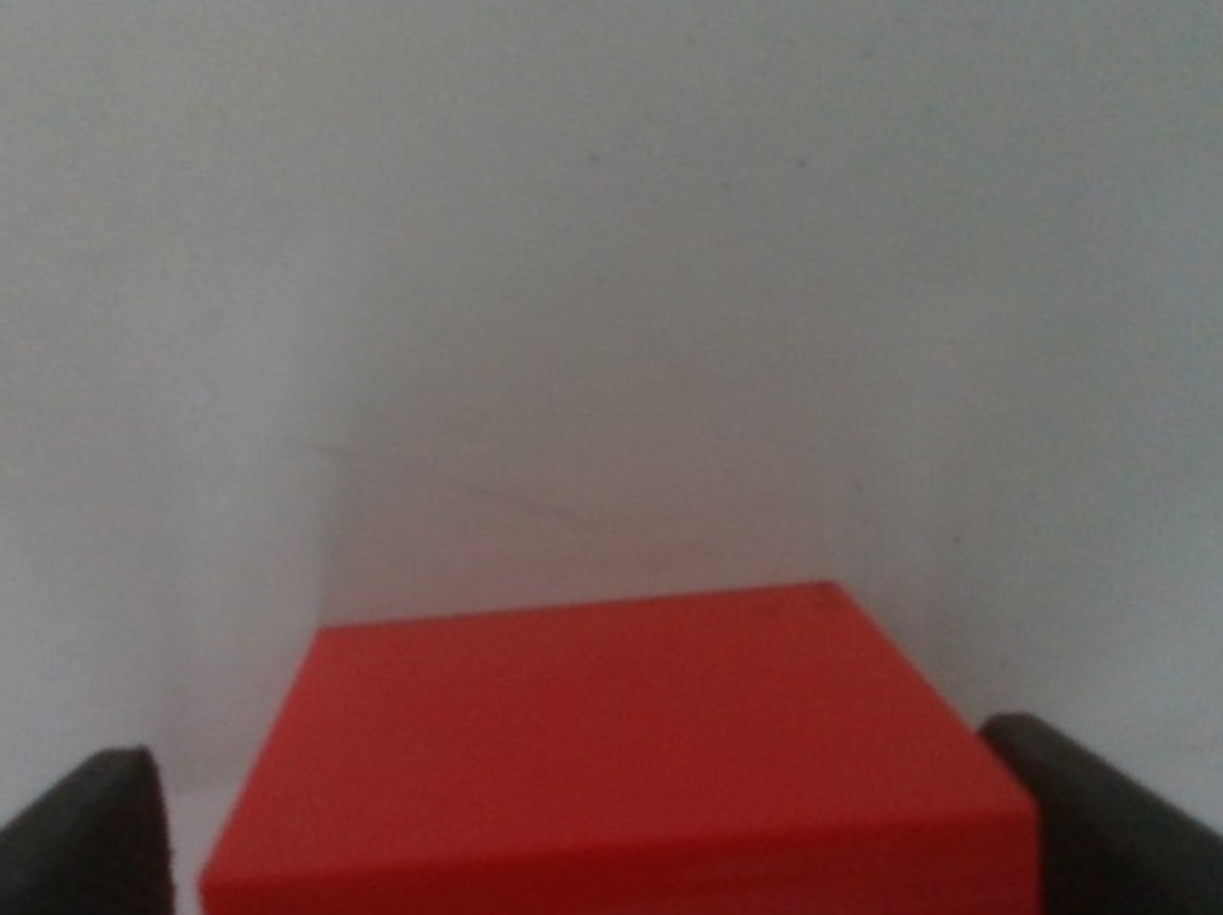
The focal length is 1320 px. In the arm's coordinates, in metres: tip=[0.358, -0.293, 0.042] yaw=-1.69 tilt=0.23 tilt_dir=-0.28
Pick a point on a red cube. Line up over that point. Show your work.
Red cube: pixel (608, 807)
Going straight down, the gripper lands at: (592, 824)
Gap right in the image ≈ -0.001 m
Gap up in the image ≈ 0.013 m
Image right, in the arm's axes = (cos(yaw), sin(yaw)) = (cos(-1.69), sin(-1.69)) = (-0.119, -0.993)
Image up, in the arm's axes = (-sin(yaw), cos(yaw)) = (0.993, -0.119)
Move = gap right · image right + gap up · image up = -0.001 · (-0.119, -0.993) + 0.013 · (0.993, -0.119) = (0.013, -0.001) m
Target = tip + move = (0.358, -0.293) + (0.013, -0.001) = (0.371, -0.294) m
Length of the move = √(0.013² + (-0.001)²) = 0.013 m
Lined up to begin with (within 0.02 m)? 0.013 < 0.02, so yes
